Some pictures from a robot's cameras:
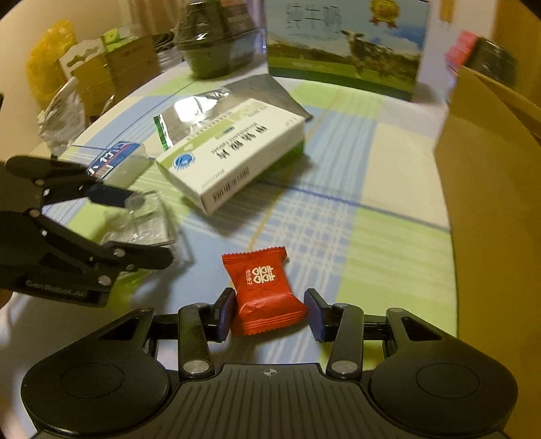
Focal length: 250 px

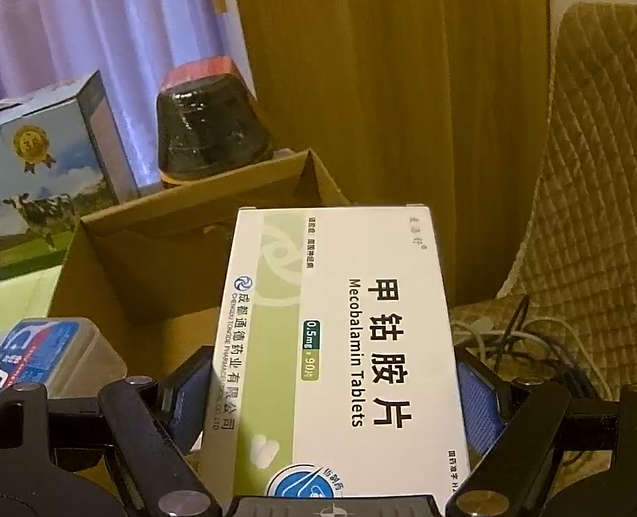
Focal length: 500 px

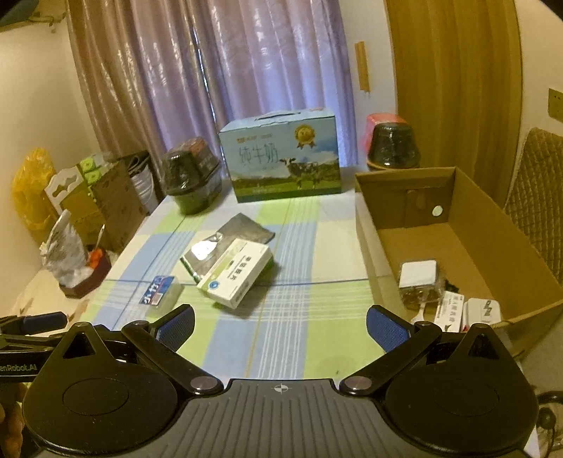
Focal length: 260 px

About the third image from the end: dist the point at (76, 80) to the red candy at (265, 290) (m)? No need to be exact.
It's about 1.18m.
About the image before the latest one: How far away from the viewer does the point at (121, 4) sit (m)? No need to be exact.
About 1.25m from the camera.
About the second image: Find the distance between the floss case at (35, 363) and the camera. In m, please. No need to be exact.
Approximately 0.17m.
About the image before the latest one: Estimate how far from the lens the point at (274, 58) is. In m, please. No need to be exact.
About 0.68m from the camera.
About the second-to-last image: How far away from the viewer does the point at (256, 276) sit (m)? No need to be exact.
I'd say 0.15m.
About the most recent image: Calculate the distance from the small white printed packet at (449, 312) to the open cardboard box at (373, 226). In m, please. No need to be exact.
About 0.16m, straight-line.
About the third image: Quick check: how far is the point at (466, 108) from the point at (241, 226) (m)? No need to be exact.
Best guess: 0.75m.
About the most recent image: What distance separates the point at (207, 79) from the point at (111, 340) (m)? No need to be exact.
Estimated: 1.59m.
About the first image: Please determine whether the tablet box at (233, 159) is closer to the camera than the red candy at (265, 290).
no
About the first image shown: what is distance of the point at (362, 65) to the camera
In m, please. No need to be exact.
I'd estimate 0.34m.
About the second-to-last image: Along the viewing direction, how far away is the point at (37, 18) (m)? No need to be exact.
It's 1.23m away.
